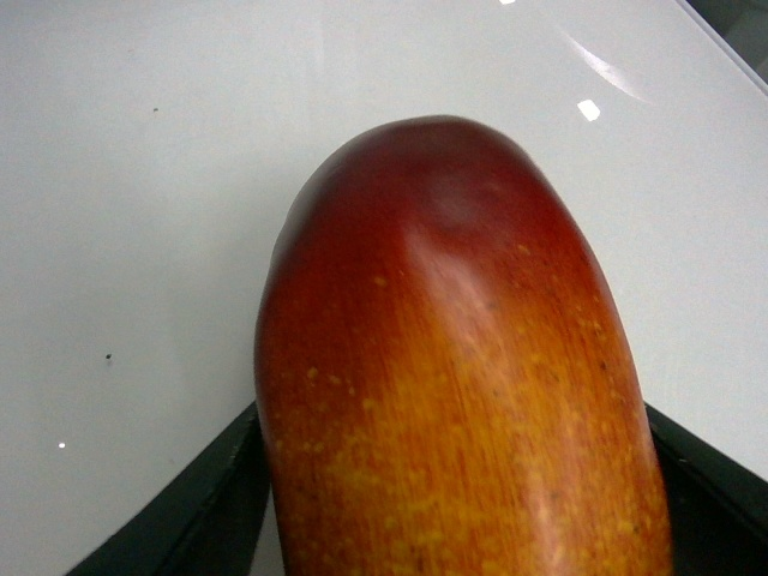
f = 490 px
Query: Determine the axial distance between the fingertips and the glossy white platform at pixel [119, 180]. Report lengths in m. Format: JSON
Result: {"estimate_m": 0.050}
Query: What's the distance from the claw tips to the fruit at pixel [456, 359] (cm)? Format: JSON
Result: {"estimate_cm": 4.1}
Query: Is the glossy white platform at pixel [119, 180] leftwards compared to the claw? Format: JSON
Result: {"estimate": true}
